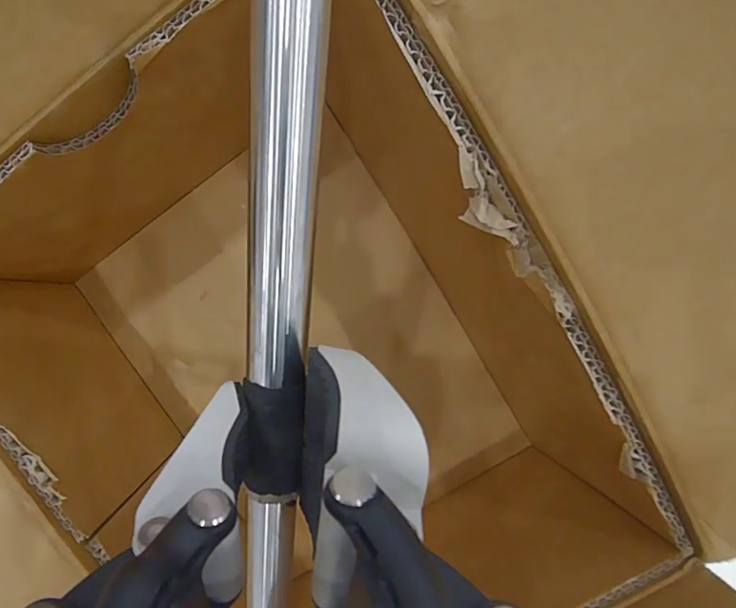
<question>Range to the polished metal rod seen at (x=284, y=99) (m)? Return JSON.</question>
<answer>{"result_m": 0.105}</answer>
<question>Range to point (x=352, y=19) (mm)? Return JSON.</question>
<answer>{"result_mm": 196}</answer>
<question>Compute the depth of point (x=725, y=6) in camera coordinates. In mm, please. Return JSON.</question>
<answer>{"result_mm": 141}</answer>
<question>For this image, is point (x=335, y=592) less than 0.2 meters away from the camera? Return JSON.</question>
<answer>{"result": true}</answer>
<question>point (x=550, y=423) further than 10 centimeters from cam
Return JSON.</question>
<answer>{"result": true}</answer>
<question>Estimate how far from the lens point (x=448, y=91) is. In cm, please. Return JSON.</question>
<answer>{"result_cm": 17.6}</answer>
